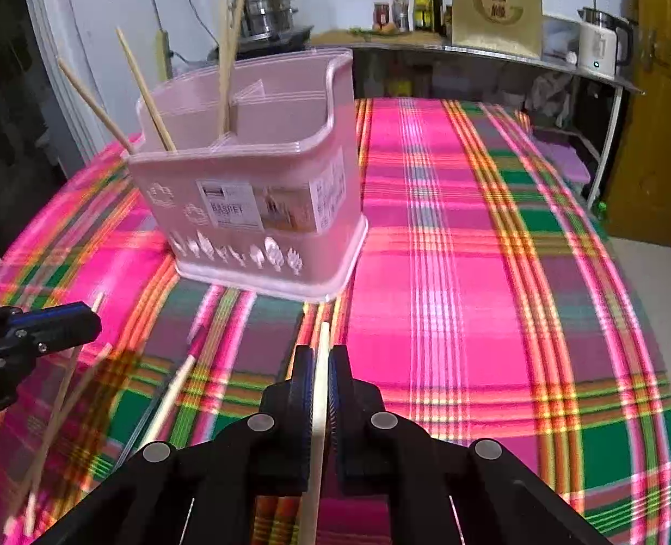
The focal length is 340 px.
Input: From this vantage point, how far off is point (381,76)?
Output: About 47.8 in.
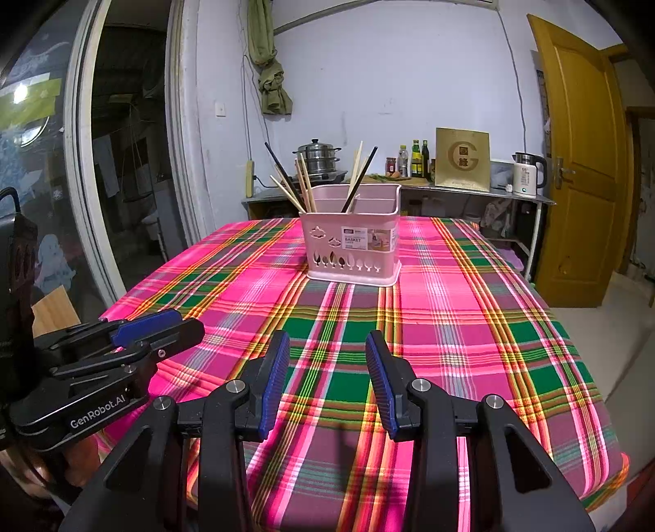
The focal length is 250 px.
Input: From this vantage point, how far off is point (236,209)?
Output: About 56.1 in.
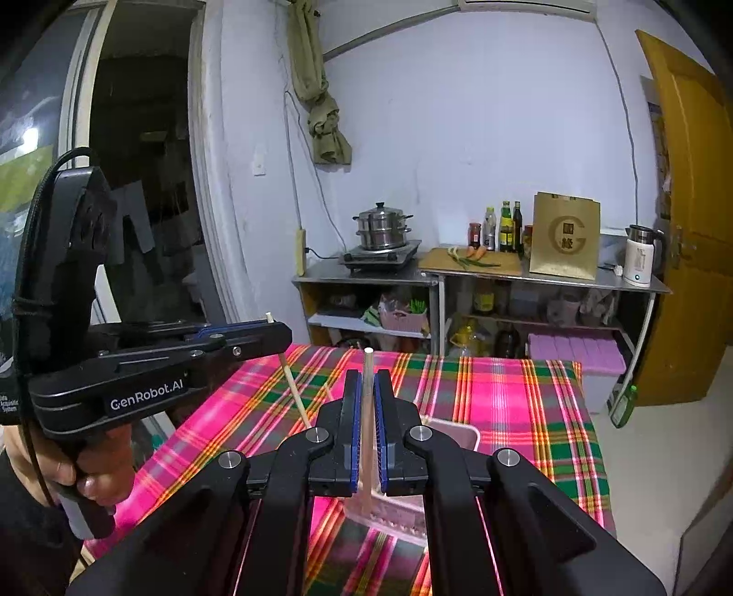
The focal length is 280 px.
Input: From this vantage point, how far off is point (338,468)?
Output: About 2.7 in.
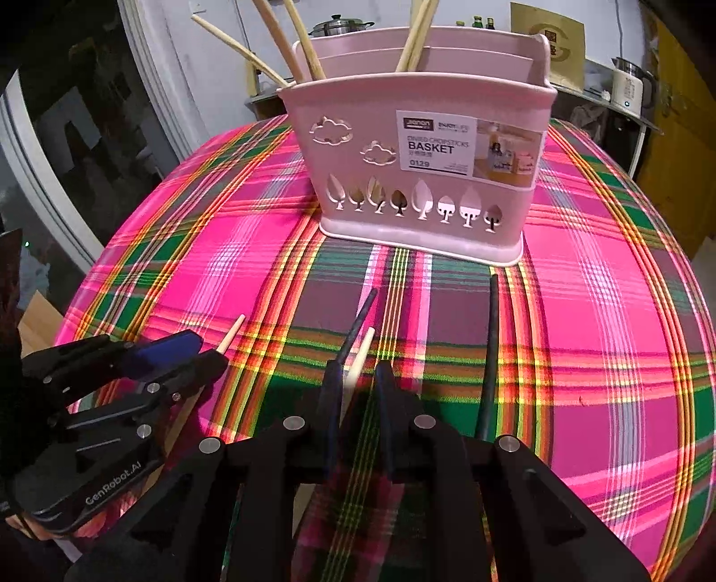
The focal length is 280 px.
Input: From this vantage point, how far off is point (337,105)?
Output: About 4.5 in.
